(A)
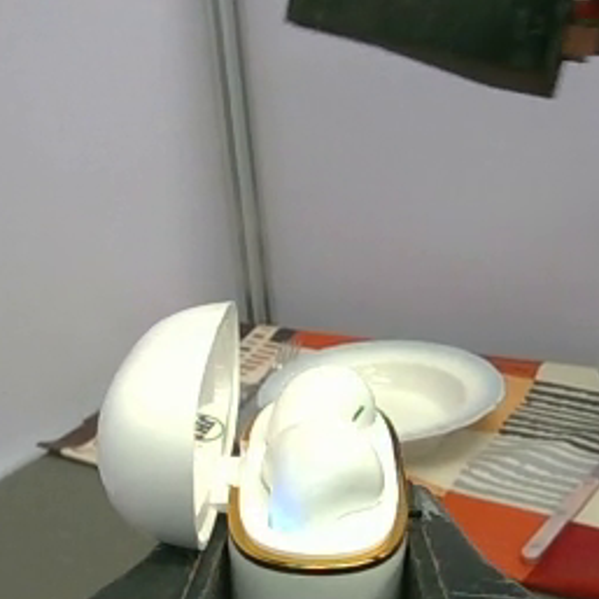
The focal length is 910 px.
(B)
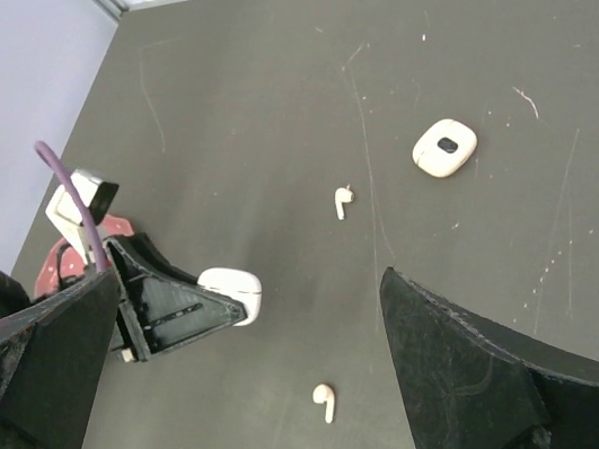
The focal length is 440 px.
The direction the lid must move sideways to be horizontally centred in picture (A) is right.
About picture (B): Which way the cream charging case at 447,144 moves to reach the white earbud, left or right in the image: left.
